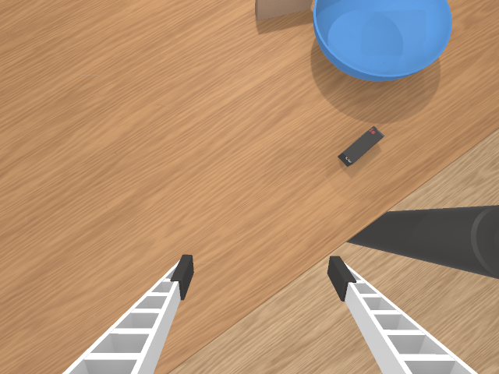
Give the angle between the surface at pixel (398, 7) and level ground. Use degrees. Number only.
42
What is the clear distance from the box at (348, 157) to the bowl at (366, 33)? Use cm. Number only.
5.5
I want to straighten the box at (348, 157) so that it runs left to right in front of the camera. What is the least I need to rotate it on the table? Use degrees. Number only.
40
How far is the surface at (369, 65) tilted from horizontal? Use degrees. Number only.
0
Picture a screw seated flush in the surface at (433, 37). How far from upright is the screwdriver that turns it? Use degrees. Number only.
57
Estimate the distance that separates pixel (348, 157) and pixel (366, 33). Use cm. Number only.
19.8
